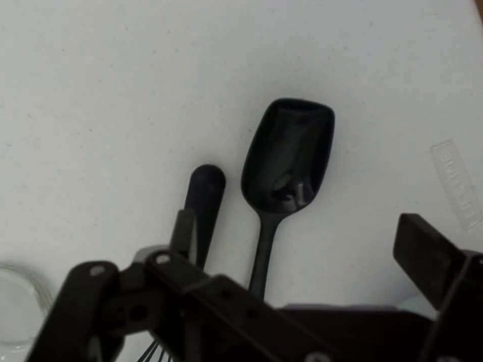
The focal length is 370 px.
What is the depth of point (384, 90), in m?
0.246
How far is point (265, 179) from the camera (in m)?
0.226
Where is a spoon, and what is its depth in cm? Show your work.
Position in the image: (287, 157)
Edge pixels: (241, 182), (305, 206)
Apparent size = √((305 - 241)² + (206 - 182)²) = 68 px
True size ≈ 4.2 cm
Depth = focal length × true size / apparent size = 370 × 4.2 / 68 = 22.9 cm
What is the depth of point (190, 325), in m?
0.096
